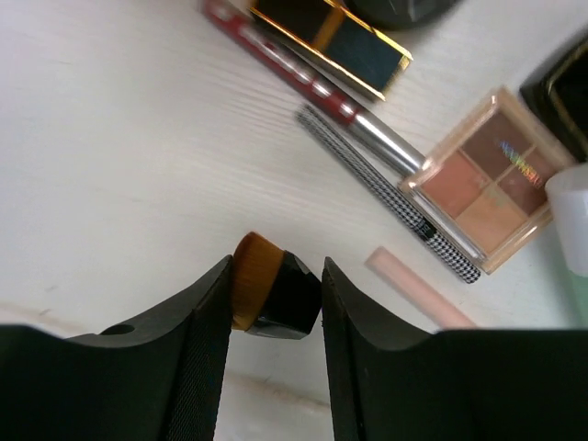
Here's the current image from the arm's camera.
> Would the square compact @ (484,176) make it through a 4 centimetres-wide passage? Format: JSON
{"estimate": false}
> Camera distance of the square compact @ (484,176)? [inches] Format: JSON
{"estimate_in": 7.0}
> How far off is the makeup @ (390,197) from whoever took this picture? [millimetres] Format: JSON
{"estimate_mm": 185}
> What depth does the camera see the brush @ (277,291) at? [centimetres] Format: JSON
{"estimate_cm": 13.5}
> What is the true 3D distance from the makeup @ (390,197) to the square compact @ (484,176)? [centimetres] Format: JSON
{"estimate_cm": 4.7}
